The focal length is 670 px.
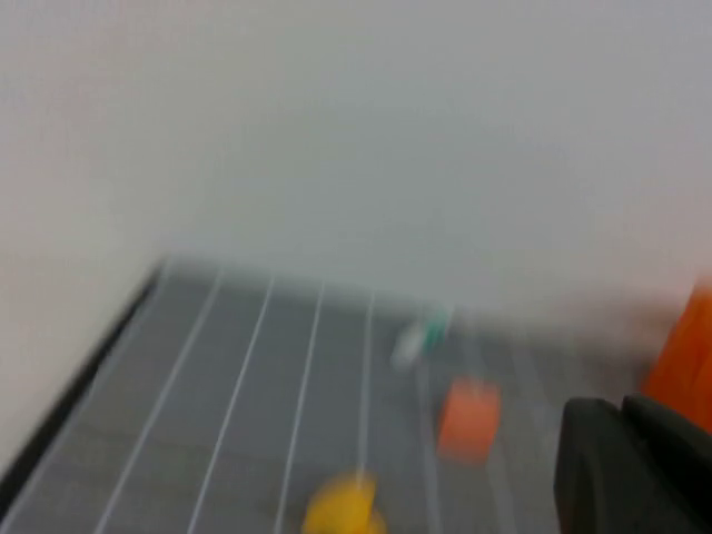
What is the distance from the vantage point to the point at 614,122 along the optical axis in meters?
0.573

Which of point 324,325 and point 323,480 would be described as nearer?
point 323,480

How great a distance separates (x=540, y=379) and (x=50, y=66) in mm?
535

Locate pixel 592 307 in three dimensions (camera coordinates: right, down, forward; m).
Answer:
(0.232, 0.025, 0.655)

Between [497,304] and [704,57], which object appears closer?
[704,57]

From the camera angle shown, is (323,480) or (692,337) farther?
(692,337)

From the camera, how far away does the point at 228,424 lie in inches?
20.23

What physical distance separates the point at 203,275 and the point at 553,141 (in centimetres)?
35.4

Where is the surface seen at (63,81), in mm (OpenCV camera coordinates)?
(-245, -170, 579)

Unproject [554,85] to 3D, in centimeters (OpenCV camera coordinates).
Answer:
(16.7, -16.3, 56.2)

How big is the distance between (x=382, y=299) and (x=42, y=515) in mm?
360

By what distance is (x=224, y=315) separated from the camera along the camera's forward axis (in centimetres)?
64.3

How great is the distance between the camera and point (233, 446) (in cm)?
49.3

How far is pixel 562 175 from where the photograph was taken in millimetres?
596

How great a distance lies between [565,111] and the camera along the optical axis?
571mm

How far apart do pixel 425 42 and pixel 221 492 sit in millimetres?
378

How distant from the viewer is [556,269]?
2.094 feet

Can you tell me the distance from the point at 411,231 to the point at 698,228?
25.6 centimetres

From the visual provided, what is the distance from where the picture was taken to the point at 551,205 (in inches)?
23.96

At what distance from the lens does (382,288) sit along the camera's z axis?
2.159ft

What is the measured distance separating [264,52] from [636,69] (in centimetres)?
30.5
